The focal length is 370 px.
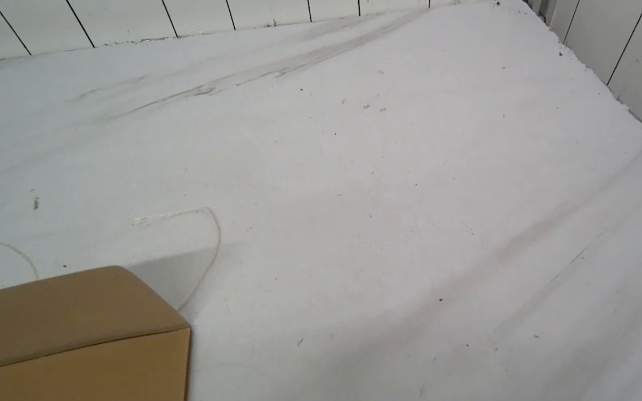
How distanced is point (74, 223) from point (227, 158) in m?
0.092

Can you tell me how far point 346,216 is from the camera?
0.218 metres

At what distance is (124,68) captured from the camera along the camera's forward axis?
1.204 ft

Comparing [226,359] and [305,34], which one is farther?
[305,34]

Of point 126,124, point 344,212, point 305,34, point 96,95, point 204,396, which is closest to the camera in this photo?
point 204,396

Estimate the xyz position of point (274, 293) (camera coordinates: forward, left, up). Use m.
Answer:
(0.191, 0.022, -0.045)

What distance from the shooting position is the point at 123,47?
394 mm

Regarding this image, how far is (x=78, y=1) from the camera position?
384 millimetres

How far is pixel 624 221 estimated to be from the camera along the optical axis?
0.190 m

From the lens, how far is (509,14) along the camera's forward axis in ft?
1.239

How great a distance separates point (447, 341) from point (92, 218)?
0.213 m

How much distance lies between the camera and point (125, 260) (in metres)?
0.218

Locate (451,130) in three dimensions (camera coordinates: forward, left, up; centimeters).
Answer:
(26.0, -9.5, 4.7)

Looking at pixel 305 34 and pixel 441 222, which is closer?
pixel 441 222

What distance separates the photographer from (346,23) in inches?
15.23

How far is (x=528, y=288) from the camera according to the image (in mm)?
170

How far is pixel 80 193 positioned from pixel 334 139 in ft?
0.526

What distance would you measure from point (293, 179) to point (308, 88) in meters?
0.100

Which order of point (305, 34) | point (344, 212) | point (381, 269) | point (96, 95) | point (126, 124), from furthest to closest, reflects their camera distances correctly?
1. point (305, 34)
2. point (96, 95)
3. point (126, 124)
4. point (344, 212)
5. point (381, 269)

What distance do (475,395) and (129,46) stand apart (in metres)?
0.403

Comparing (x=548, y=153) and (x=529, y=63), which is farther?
(x=529, y=63)

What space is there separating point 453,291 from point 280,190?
12.0 centimetres

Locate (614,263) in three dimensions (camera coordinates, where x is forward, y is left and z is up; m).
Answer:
(0.172, -0.157, -0.031)
